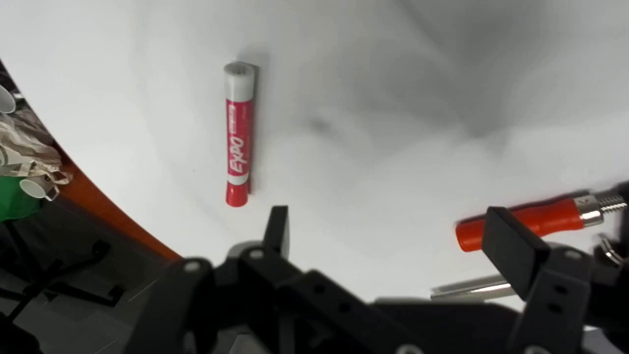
**Question:** Is the separation between the red-and-white marker at [238, 132] and the camera under 11 centimetres?
Options: No | Yes
**Answer:** No

**Question:** How far into the scene is the spot at [185, 220], counting from the camera?
Options: 19.5 centimetres | 11.1 centimetres | 34.1 centimetres | 6.4 centimetres
**Answer:** 34.1 centimetres

**Question:** Distance to the spot at [55, 198] exceeds distance to the spot at [398, 195] by how much?
Options: 82.9 centimetres | 274.4 centimetres | 123.6 centimetres | 184.2 centimetres
**Answer:** 123.6 centimetres

**Question:** How far does the camera sit from the spot at [297, 192]?
Options: 10.8 centimetres | 29.2 centimetres | 17.8 centimetres
**Answer:** 29.2 centimetres

**Question:** Looking at this photo, what's the depth of the spot at [228, 101]?
Options: 42.2 centimetres | 23.2 centimetres
**Answer:** 23.2 centimetres

**Question:** the spot at [362, 212] or the spot at [323, 119] nearer to camera
Options: the spot at [323, 119] | the spot at [362, 212]
**Answer:** the spot at [323, 119]

